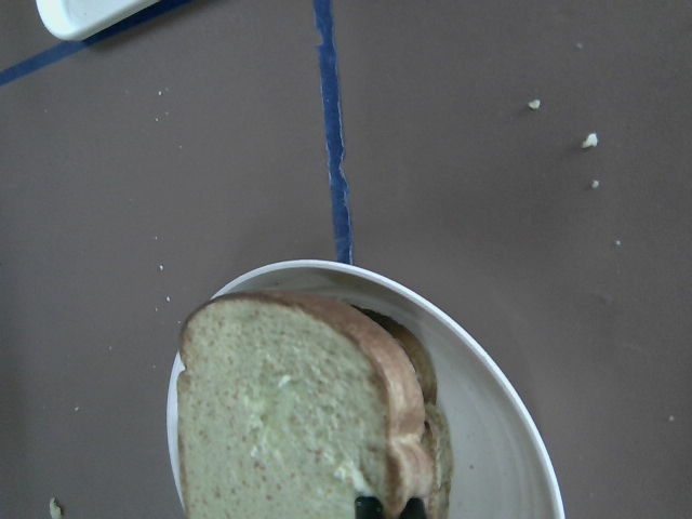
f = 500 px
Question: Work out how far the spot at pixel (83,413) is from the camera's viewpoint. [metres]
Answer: 0.364

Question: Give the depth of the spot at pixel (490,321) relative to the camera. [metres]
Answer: 0.204

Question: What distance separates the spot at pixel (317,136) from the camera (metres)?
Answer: 0.236

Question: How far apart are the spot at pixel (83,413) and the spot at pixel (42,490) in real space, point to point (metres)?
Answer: 0.107

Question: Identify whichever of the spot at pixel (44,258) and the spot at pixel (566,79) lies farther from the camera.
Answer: spot at pixel (44,258)

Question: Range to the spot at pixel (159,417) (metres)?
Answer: 0.321

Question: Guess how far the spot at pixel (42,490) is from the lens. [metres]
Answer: 0.408

